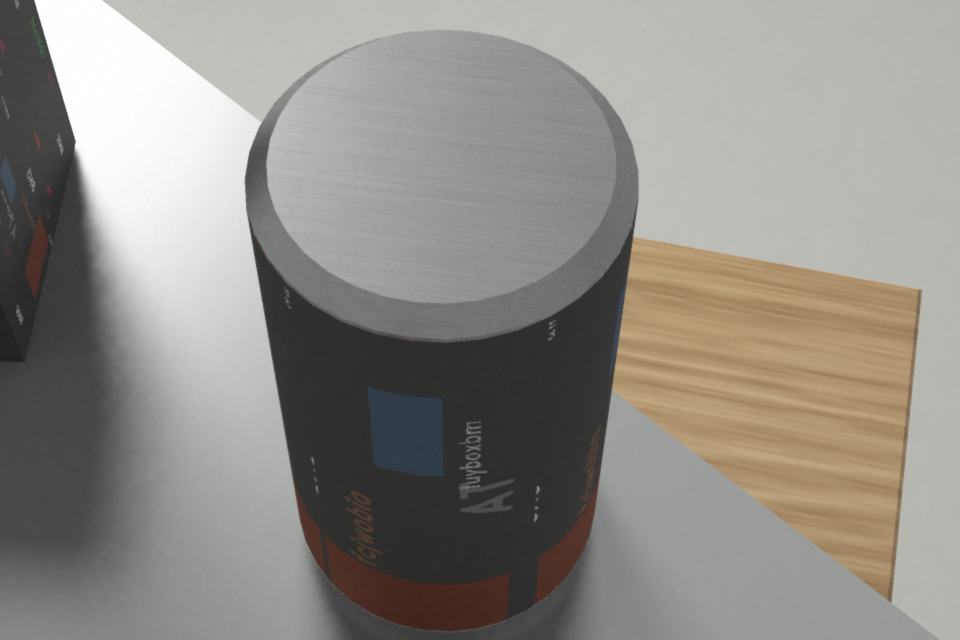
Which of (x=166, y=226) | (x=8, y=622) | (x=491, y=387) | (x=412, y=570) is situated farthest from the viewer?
(x=166, y=226)

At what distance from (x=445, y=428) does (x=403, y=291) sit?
0.108 feet

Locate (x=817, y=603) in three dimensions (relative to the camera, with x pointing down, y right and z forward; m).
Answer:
(0.062, 0.073, 0.371)

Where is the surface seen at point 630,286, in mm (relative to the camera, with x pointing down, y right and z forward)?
(-15, 67, 762)

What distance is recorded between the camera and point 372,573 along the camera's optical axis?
345 mm

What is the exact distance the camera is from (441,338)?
0.267m

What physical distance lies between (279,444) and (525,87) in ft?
0.436

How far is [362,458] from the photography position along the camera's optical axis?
1.003ft

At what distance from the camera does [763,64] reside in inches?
78.96

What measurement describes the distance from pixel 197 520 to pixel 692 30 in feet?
5.673

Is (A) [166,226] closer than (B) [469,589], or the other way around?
(B) [469,589]

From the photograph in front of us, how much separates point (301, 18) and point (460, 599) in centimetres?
175.6

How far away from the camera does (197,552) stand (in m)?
0.376

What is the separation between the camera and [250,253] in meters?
0.422

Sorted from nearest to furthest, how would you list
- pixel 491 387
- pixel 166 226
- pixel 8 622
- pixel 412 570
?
pixel 491 387, pixel 412 570, pixel 8 622, pixel 166 226

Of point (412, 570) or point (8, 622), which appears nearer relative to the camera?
point (412, 570)

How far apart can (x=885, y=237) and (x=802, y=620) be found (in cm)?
155.1

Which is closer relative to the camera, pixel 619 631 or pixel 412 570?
pixel 412 570

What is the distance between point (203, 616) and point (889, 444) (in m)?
0.420

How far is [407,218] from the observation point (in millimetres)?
275

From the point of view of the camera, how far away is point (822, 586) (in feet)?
1.224

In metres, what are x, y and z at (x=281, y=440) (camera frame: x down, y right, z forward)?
(0.028, -0.046, 0.392)

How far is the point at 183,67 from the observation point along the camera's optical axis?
456mm
